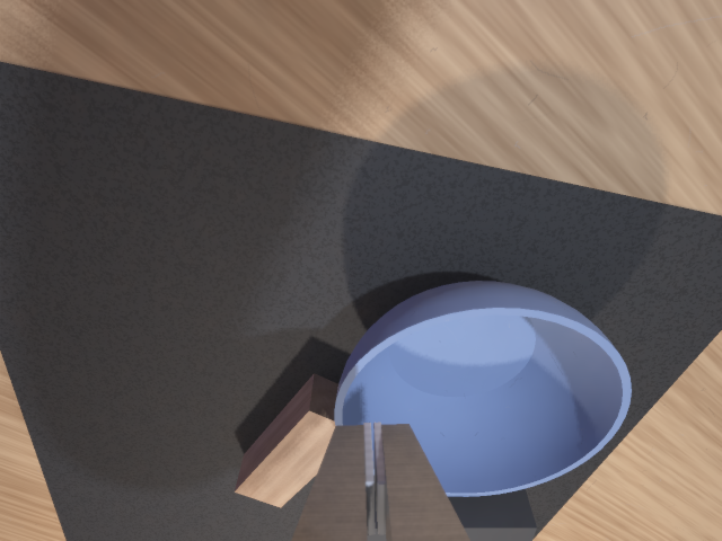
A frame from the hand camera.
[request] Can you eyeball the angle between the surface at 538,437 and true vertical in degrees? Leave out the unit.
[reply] 22
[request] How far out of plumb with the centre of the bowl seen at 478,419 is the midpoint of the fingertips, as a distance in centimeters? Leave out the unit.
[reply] 6.2
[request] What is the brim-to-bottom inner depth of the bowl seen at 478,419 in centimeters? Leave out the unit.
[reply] 4.0
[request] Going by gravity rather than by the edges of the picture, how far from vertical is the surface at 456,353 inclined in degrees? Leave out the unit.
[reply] 90
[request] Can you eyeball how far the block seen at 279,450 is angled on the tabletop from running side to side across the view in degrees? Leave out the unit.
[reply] 57
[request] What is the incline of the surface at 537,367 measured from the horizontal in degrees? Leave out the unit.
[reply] 44
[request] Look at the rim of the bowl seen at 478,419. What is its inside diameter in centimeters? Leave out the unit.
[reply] 11.1
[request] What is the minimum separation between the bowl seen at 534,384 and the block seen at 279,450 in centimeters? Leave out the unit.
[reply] 1.0
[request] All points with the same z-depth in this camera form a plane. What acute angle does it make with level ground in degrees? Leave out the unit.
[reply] 34
